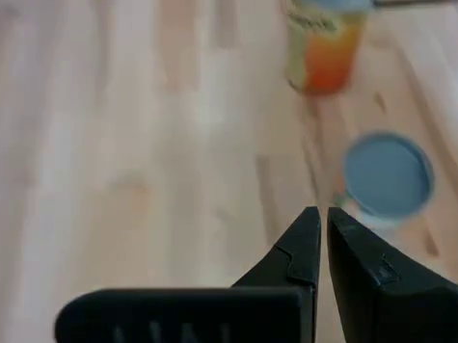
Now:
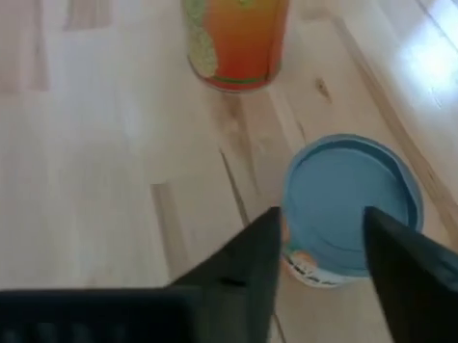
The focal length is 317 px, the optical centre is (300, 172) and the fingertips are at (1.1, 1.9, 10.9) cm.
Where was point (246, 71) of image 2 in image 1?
[325, 84]
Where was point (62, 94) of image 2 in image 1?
[205, 94]
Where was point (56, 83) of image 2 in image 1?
[203, 86]
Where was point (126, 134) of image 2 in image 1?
[241, 124]
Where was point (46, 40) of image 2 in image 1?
[200, 56]
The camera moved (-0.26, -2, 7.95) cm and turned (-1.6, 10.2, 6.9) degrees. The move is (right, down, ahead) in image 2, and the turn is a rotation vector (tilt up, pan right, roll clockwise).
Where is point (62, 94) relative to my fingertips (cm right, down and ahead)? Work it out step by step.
Match in image 1: (205, 94)
Lens distortion: small
Without the rotation = (205, 94) rotated by (1.6, -10.2, -6.9) degrees = (128, 95)
Parallax in x = 128 - 62 = 66 px
Pixels from centre = 128 - 300 = -172 px
Depth = (focal length * move right - pixels from centre * move ahead) / parallax = (317 * (-0.26) - (-172) * 7.95) / 66 = (-82.42 - (-1367.4)) / 66 = 1284.98 / 66 = 19.5 cm
Right of the camera: about -14.9 cm
Down from the camera: about -4.8 cm
Offset = (right, down, depth) - fingertips = (-14.9, -4.8, 19.5) - (1.1, 1.9, 10.9) = (-16.0, -6.7, 8.6) cm
Between the fingers? no
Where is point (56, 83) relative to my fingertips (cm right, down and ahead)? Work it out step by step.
Match in image 1: (203, 86)
Lens distortion: small
Without the rotation = (203, 86) rotated by (1.6, -10.2, -6.9) degrees = (125, 86)
Parallax in x = 125 - 56 = 69 px
Pixels from centre = 125 - 300 = -175 px
Depth = (focal length * move right - pixels from centre * move ahead) / parallax = (317 * (-0.26) - (-175) * 7.95) / 69 = (-82.42 - (-1391.25)) / 69 = 1308.83 / 69 = 19.0 cm
Right of the camera: about -14.8 cm
Down from the camera: about -5.4 cm
Offset = (right, down, depth) - fingertips = (-14.8, -5.4, 19.0) - (1.1, 1.9, 10.9) = (-15.9, -7.3, 8.1) cm
Between the fingers? no
